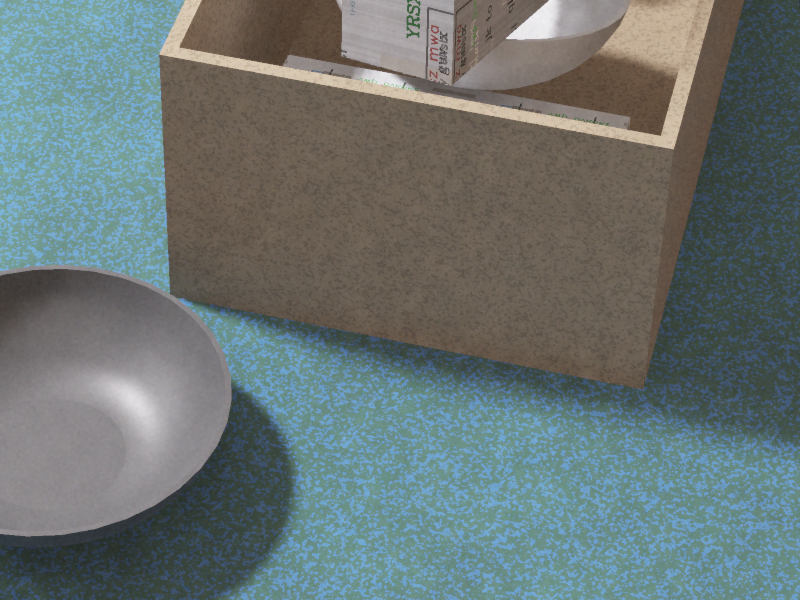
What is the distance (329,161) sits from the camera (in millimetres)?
1416

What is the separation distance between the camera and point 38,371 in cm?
146.2

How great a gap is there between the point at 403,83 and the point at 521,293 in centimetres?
15.0

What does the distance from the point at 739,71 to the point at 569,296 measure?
280 millimetres

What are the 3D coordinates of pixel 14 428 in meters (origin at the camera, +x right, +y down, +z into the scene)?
(-0.198, 0.066, 1.438)

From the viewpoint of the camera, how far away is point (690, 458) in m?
1.44

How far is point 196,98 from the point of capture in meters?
1.41

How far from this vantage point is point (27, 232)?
5.074 ft

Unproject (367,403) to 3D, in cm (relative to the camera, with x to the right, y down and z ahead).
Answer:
(-1.7, 5.4, 146.2)

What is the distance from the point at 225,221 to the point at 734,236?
0.29 m

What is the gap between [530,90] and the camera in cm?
163.8

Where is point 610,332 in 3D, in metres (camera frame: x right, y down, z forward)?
(0.109, 0.017, 1.451)

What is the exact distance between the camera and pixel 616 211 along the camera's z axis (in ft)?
4.57

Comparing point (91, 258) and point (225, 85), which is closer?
point (225, 85)

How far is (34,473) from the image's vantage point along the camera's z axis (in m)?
1.42

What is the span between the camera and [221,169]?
143.9 cm

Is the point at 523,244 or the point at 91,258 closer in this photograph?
the point at 523,244

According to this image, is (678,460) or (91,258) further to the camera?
(91,258)

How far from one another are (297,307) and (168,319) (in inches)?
3.17

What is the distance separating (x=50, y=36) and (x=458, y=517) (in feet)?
1.44

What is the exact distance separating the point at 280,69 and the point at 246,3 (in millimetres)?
146
